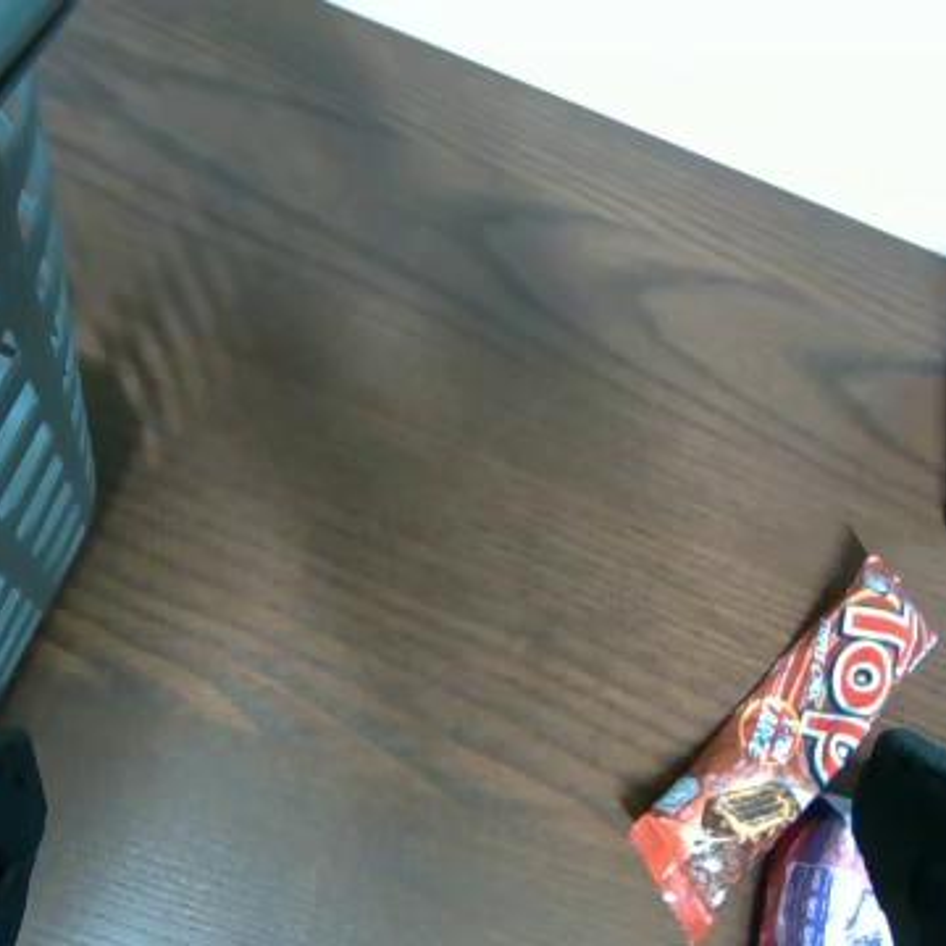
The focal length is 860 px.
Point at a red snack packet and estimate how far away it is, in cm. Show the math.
Position in the image: (789, 737)
Endpoints: (663, 887), (902, 594)
Apparent size = sqrt((902 - 663)**2 + (887 - 594)**2) = 378 px
Physical size ~ 16.0 cm
Depth = focal length * physical size / apparent size = 860 * 16.0 / 378 = 36.4 cm
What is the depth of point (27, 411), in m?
0.192
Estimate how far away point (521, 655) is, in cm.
35.3
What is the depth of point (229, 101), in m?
0.412
